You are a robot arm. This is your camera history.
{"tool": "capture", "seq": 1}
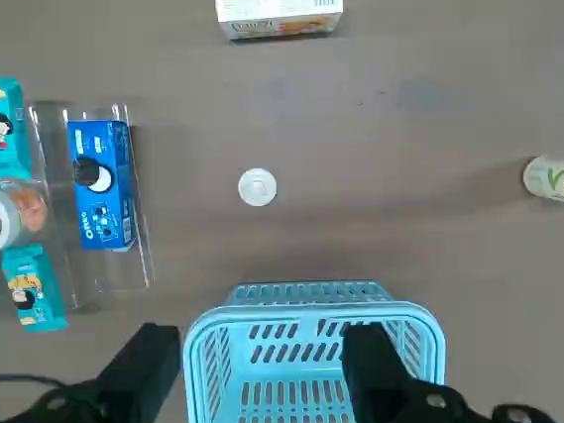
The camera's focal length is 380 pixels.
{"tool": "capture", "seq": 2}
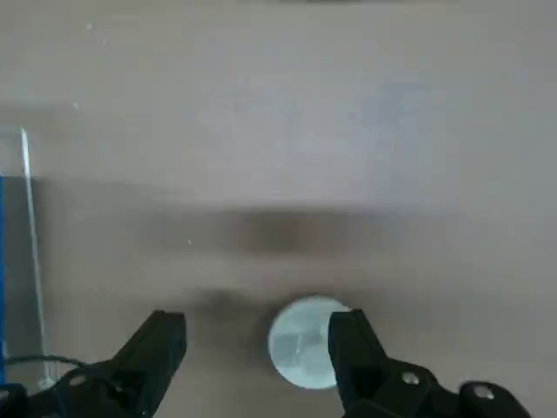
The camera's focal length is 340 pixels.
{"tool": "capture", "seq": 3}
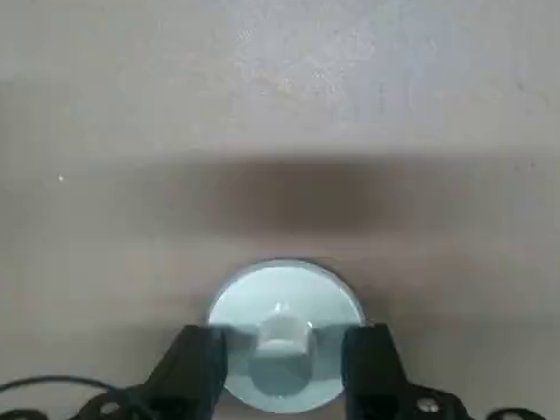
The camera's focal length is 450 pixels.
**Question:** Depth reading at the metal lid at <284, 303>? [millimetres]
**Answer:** 165 millimetres.

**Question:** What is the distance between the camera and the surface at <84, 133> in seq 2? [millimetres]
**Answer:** 216 millimetres.

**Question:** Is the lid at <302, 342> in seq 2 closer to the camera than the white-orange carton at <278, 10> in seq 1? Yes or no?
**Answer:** Yes.

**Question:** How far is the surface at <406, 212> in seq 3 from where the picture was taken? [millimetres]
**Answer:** 164 millimetres.

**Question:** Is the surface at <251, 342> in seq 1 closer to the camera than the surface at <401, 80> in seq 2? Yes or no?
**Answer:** No.

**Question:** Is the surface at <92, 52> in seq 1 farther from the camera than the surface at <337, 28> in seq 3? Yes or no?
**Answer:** Yes.

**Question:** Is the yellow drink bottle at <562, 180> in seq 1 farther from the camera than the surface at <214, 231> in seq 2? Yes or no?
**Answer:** Yes.

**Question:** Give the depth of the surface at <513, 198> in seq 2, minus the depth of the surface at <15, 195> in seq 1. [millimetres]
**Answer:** -253 millimetres.

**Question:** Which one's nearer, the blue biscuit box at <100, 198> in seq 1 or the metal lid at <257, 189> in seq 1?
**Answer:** The blue biscuit box.

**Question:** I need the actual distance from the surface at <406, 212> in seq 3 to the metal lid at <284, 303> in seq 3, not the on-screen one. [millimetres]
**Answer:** 56 millimetres.

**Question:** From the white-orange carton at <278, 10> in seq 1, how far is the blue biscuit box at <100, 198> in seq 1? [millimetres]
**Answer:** 339 millimetres.

